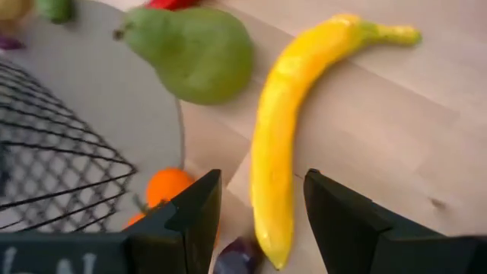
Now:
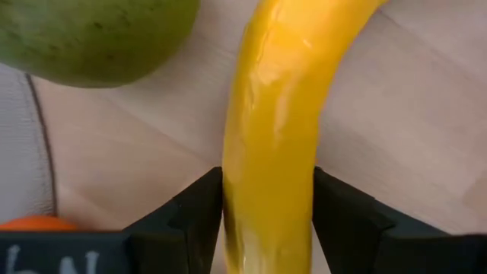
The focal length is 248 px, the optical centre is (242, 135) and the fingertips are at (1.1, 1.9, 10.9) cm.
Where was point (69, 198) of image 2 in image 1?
[189, 163]
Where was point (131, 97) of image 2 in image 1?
[224, 115]
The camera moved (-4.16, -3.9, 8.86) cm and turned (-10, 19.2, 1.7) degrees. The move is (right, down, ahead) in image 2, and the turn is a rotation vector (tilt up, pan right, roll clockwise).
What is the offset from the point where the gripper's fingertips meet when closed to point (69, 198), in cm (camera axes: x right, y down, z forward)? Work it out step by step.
Match in image 1: (189, 163)
Lens distortion: small
Corrected for the turn = (189, 163) rotated by (10, -19.2, -1.7) degrees = (92, 123)
Disparity in y = 123 - 198 = -75 px
Pixels from centre = 123 - 135 = -12 px
Depth = (focal length * move down - pixels from centre * move ahead) / disparity = (248 * (-3.9) - (-12) * 8.86) / (-75) = (-967.2 - (-106.32)) / (-75) = -860.88 / (-75) = 11.5 cm
Right of the camera = (x - centre x) * depth / focal length = (69 - 242) * 11.5 / 248 = -8.0 cm
Down from the camera = (y - centre y) * depth / focal length = (198 - 135) * 11.5 / 248 = 2.9 cm
Offset = (right, down, depth) - fingertips = (-8.0, 2.9, 11.5) - (1.1, 1.9, 10.9) = (-9.1, 1.0, 0.6) cm
Is that point where the fingertips would close? no
